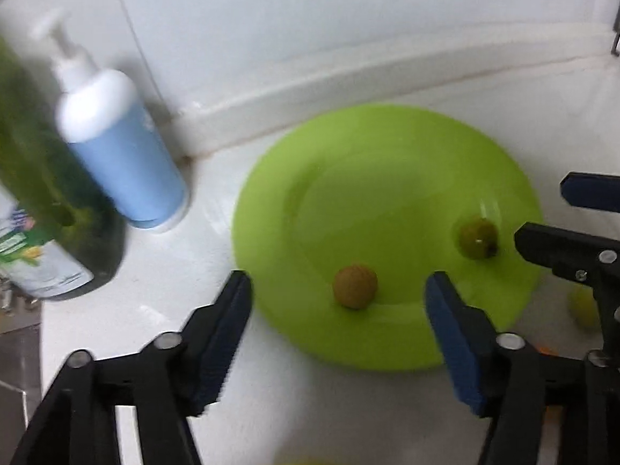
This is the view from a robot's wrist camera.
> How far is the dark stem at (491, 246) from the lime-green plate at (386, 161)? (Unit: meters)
~0.113 meters
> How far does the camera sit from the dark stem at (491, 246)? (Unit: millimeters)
It's 188 millimeters away.
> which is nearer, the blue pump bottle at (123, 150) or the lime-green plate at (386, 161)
The blue pump bottle, I think.
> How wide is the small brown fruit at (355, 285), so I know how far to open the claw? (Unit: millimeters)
26 millimeters
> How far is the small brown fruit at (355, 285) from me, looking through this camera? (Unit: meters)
The small brown fruit at (355, 285) sits about 0.179 meters away.
